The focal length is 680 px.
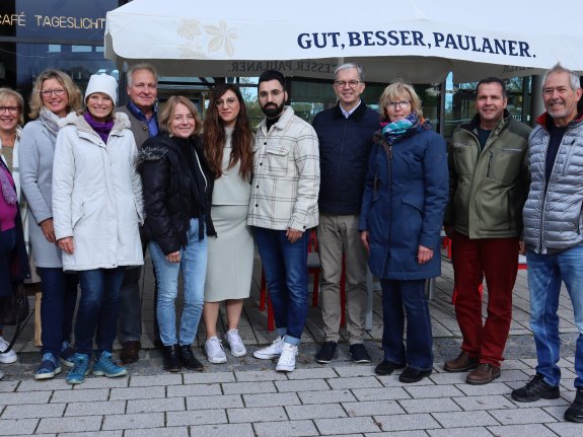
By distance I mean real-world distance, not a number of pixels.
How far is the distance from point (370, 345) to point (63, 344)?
6.91 ft

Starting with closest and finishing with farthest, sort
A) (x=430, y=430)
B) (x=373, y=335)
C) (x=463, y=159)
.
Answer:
(x=430, y=430) → (x=463, y=159) → (x=373, y=335)

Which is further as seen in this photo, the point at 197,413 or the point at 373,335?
the point at 373,335

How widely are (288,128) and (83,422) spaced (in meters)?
2.10

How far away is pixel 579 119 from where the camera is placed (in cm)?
363

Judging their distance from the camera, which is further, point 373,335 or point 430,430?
point 373,335

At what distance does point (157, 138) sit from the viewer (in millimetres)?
4098

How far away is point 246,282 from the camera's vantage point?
15.1 feet

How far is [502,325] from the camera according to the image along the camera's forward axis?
13.7ft

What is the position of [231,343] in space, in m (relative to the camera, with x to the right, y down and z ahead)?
(-0.41, 0.85, 4.64)

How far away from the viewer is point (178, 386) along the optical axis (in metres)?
4.01

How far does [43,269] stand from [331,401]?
1887 mm

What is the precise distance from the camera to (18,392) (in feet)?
12.7

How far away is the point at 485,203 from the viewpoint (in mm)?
4023

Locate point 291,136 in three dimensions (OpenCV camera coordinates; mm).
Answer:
(0, -519, 4298)

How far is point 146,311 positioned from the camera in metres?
5.67

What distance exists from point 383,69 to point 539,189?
121 inches

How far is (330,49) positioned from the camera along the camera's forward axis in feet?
13.5

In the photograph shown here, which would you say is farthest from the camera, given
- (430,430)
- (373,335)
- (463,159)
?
(373,335)

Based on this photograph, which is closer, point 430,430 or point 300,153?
point 430,430

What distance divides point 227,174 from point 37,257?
1.27 meters

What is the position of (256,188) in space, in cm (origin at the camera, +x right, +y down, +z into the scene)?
(-23, -20, 438)

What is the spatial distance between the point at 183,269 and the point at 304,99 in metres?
5.87
